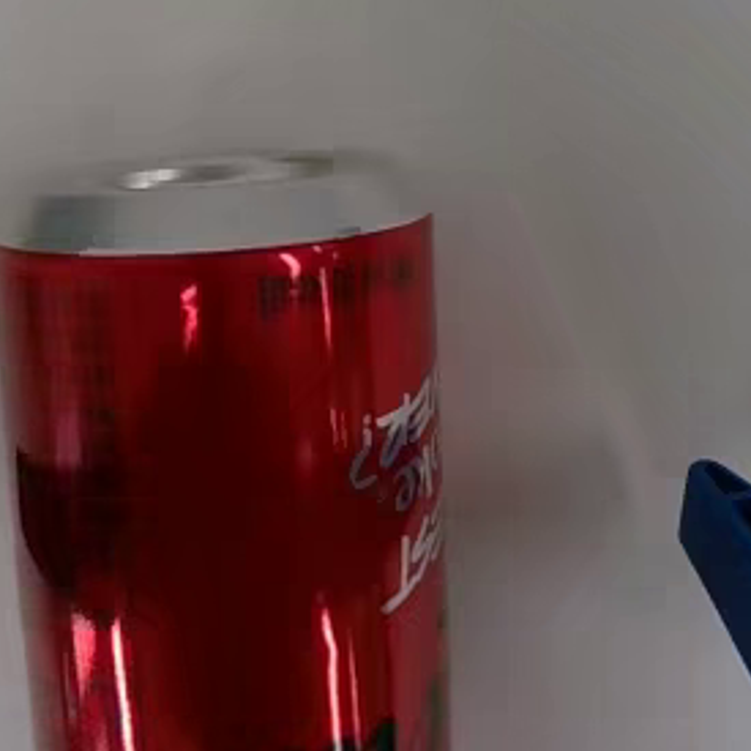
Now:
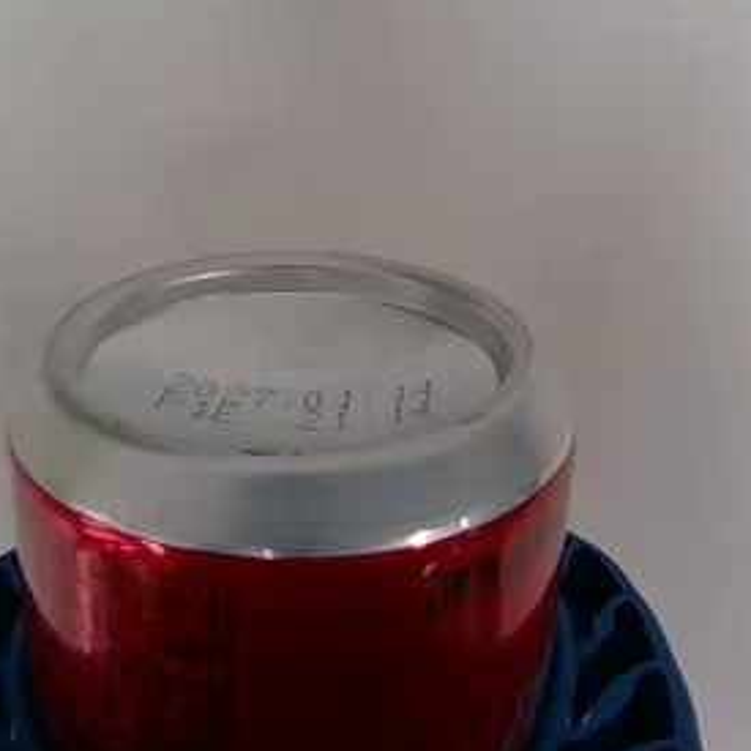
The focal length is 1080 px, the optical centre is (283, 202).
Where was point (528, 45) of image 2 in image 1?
out of view
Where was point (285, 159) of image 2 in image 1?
out of view
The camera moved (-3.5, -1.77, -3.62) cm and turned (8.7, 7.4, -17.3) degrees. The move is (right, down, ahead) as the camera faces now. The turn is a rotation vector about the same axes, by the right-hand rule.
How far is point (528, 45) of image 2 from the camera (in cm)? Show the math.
Same point in image 1: out of view, so can't triangulate
Estimated depth ≈ 18.8 cm
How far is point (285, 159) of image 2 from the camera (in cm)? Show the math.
Same point in image 1: out of view, so can't triangulate
Estimated depth ≈ 19.0 cm
